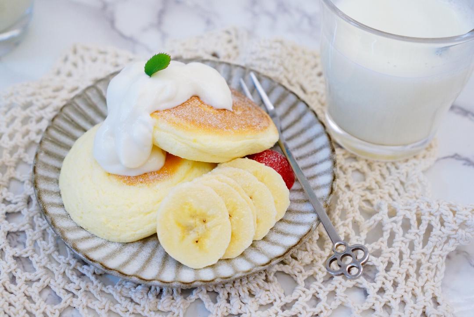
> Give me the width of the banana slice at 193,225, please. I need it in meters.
About 0.037 meters.
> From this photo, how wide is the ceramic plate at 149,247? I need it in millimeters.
I'd say 160 millimeters.
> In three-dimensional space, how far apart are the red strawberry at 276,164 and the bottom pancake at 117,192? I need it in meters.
About 0.088 meters, straight-line.
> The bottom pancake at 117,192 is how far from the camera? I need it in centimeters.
That's 40.5 centimeters.
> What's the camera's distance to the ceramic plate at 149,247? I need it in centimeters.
The ceramic plate at 149,247 sits about 40.2 centimeters away.
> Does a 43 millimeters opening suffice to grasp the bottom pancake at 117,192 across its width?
No
